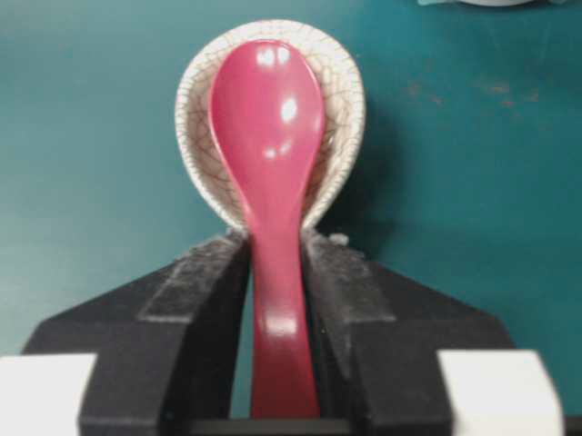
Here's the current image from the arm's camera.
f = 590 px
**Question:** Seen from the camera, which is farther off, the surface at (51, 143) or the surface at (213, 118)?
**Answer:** the surface at (51, 143)

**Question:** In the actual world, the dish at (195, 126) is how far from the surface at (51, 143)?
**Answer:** Estimated: 7 centimeters.

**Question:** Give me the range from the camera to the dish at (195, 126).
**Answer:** Maybe 20 centimeters.

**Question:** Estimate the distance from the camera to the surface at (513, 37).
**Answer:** Roughly 24 centimeters from the viewpoint.

